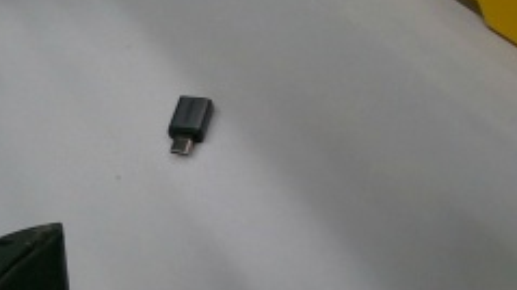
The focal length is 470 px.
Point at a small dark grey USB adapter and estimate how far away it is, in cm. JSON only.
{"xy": [191, 117], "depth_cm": 19.1}
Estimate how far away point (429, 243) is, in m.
0.164
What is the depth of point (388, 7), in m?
0.221
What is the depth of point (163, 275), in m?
0.168
